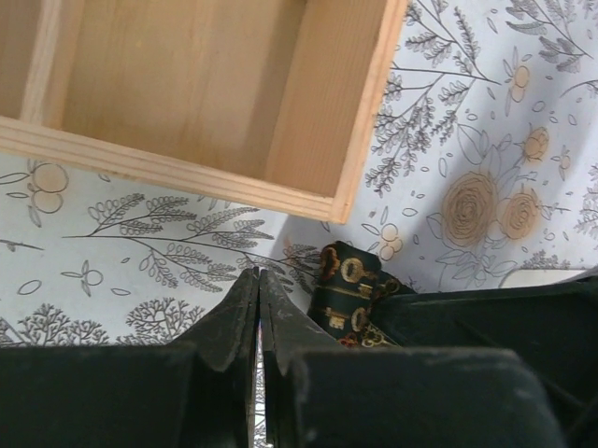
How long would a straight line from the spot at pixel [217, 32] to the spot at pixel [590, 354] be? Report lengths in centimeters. 17.4 centimetres
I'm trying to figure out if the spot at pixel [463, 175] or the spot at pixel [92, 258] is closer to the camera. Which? the spot at pixel [92, 258]
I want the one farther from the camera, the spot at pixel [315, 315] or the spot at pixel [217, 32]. the spot at pixel [315, 315]
